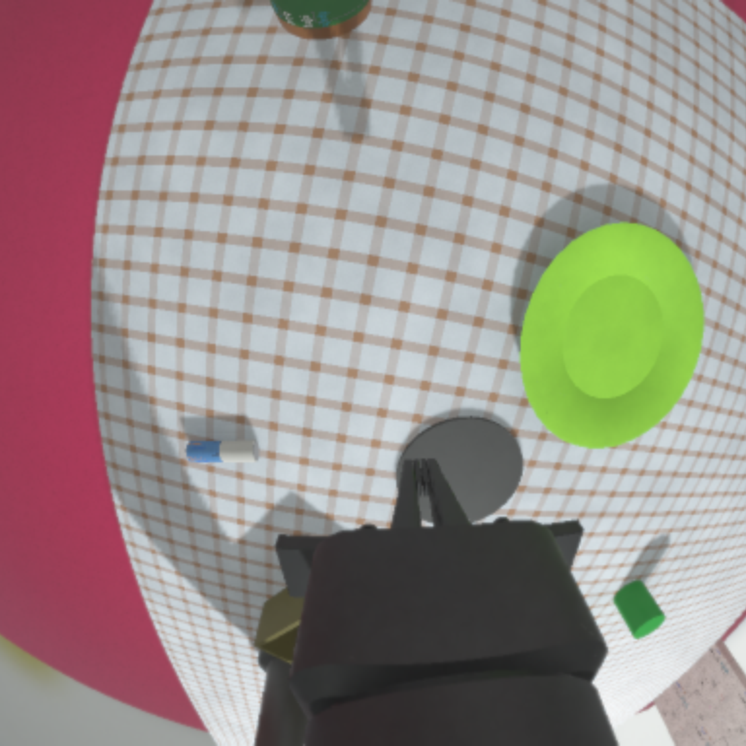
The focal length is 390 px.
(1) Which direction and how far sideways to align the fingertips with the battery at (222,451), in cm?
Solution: 12.1 cm left
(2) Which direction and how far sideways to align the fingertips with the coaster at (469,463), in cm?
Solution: 4.1 cm right
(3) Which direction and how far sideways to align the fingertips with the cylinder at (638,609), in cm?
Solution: 24.2 cm right
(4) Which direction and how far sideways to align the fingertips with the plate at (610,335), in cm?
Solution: 13.4 cm right
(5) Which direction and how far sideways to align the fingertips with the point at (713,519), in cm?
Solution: 35.0 cm right
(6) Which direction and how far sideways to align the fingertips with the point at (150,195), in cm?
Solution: 15.8 cm left
